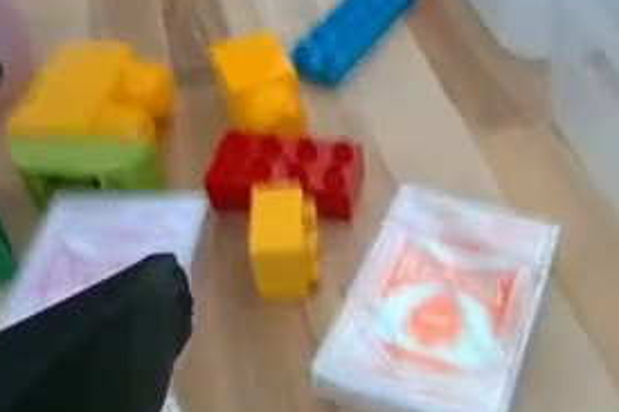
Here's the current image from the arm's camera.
Would you mind estimating how wide the small yellow block at (284, 244) is?
=> Something like 26 mm.
In the real world, how long is the small yellow block at (284, 244)?
=> Looks like 44 mm.
